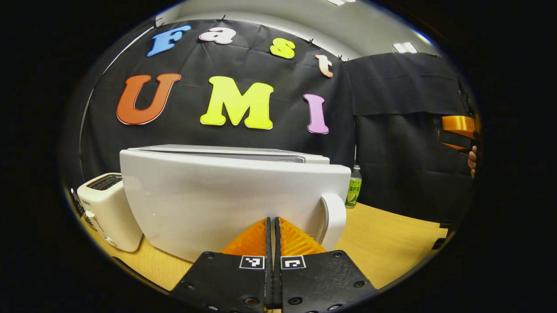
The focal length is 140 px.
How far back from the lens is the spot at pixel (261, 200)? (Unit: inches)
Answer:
5.4 in.
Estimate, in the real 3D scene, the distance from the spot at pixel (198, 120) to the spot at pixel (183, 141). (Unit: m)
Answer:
0.114 m.
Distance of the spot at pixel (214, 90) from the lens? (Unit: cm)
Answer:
52.2 cm.
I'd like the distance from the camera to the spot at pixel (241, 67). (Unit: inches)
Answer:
22.8 in.
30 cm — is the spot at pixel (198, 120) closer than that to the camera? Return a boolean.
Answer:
False
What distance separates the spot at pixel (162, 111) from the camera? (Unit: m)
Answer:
0.402 m.
